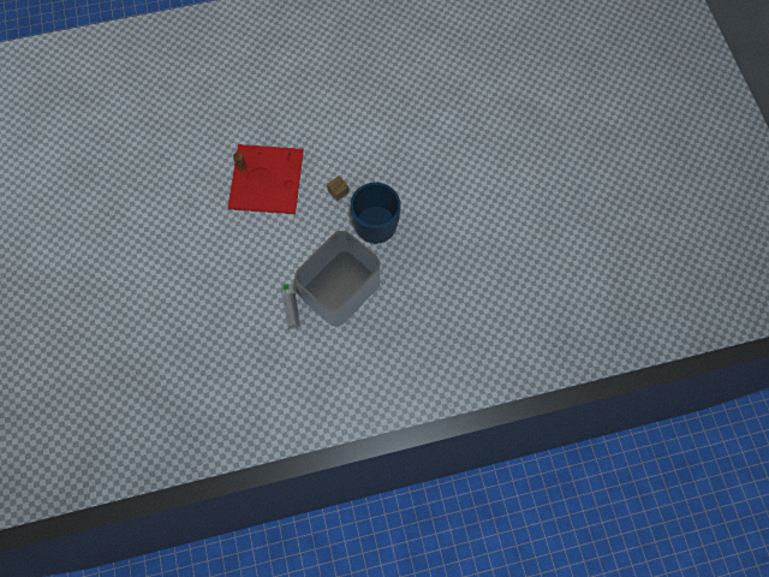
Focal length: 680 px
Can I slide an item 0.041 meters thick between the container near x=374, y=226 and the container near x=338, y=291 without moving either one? no
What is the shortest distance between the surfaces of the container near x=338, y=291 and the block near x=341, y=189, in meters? 0.090
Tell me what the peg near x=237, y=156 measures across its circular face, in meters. 0.017
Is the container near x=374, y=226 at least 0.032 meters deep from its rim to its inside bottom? yes
